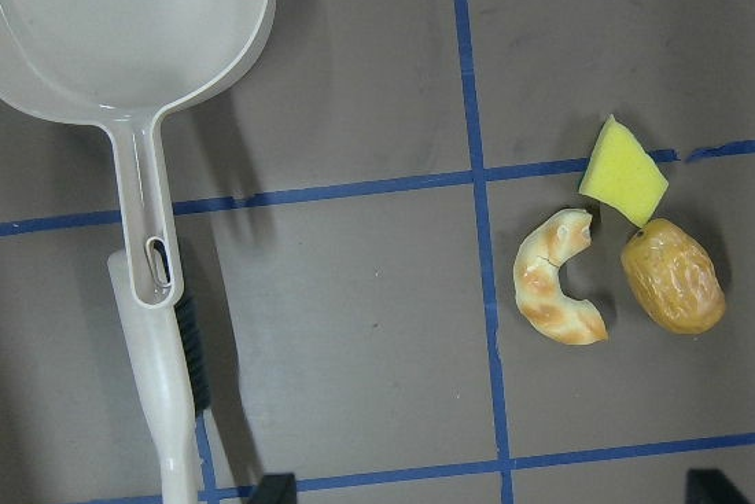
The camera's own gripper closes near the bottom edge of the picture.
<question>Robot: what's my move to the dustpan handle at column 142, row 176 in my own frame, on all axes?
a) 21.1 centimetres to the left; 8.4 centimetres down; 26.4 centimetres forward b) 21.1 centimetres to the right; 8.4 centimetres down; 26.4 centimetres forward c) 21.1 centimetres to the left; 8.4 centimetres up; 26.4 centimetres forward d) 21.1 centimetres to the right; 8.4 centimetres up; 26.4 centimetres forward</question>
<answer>c</answer>
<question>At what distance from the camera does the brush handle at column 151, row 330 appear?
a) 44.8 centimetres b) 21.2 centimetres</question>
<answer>a</answer>
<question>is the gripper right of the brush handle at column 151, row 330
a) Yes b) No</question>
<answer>a</answer>
